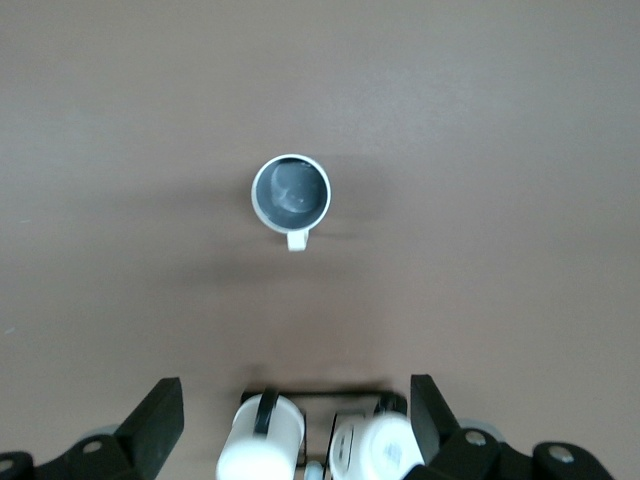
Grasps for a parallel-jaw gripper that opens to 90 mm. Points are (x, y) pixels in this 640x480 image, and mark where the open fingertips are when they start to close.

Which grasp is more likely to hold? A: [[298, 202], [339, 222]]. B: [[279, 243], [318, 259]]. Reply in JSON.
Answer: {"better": "A", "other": "slips"}

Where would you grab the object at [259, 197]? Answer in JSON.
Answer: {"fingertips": [[247, 197], [312, 240]]}

